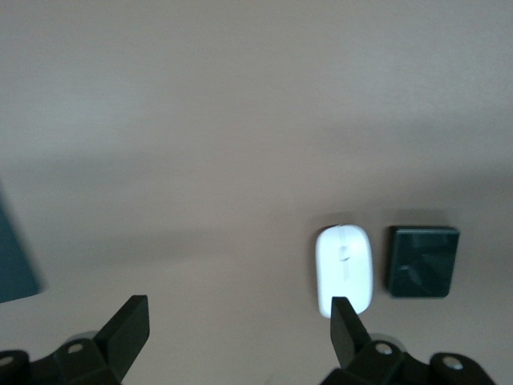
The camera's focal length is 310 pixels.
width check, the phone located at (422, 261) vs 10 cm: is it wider no
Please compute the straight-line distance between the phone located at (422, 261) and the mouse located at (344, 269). 9.4 cm
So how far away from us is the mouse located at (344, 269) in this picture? 33.4 cm
